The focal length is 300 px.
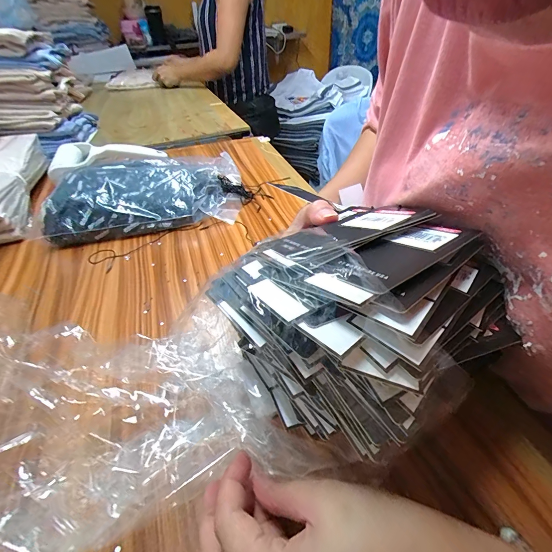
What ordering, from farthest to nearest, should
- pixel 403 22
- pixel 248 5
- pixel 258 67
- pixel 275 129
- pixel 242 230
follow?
pixel 275 129
pixel 258 67
pixel 248 5
pixel 242 230
pixel 403 22

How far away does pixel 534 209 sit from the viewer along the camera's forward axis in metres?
0.16

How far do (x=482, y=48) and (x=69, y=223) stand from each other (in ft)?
1.43

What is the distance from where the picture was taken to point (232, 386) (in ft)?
0.64

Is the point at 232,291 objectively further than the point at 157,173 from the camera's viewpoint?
No

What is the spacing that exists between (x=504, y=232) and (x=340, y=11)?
2.62m

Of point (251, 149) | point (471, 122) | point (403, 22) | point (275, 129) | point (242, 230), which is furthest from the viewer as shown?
point (275, 129)

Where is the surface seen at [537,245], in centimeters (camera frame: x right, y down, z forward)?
(13.7, -1.6, 15.9)

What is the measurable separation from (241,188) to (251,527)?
0.42 metres

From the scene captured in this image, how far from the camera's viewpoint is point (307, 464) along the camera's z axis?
0.16m

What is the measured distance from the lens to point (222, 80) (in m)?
1.10

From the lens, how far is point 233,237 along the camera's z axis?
0.41m

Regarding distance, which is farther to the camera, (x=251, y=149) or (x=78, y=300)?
(x=251, y=149)

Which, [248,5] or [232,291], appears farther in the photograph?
[248,5]

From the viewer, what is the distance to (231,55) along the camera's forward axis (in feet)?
3.34

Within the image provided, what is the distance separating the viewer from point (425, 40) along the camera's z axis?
200 mm

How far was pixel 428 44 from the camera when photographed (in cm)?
20.0

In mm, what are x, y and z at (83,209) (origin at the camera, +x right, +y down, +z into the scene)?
(-244, -84, 385)

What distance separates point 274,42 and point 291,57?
172mm

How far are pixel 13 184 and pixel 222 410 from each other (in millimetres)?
471

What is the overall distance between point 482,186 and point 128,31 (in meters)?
2.16

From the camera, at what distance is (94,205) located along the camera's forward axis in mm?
391

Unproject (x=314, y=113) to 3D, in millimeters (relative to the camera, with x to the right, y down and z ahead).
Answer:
(200, -839, 1571)
